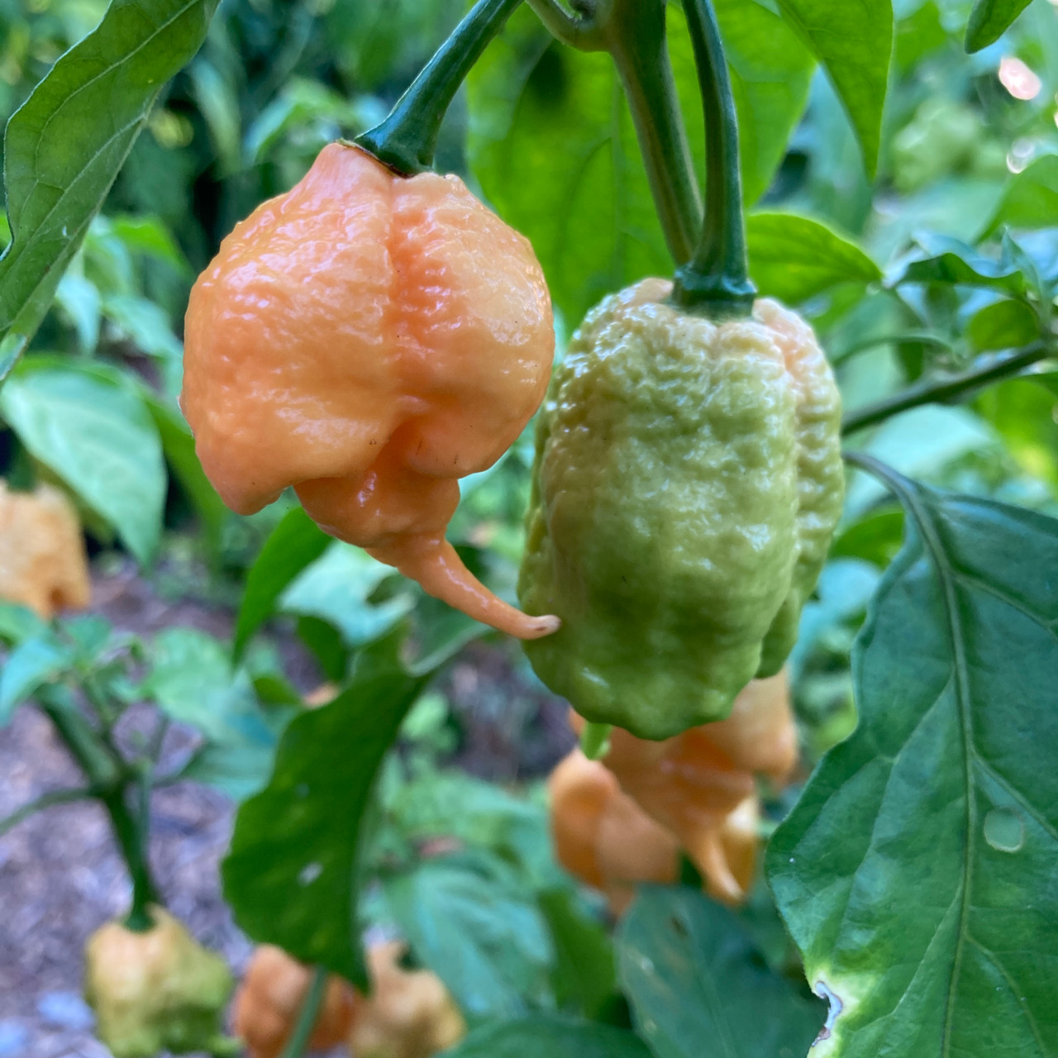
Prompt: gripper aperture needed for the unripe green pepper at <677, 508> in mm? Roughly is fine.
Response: 33

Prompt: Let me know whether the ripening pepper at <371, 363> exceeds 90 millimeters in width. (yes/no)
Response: no

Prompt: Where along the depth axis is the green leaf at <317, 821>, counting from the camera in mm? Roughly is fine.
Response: 236

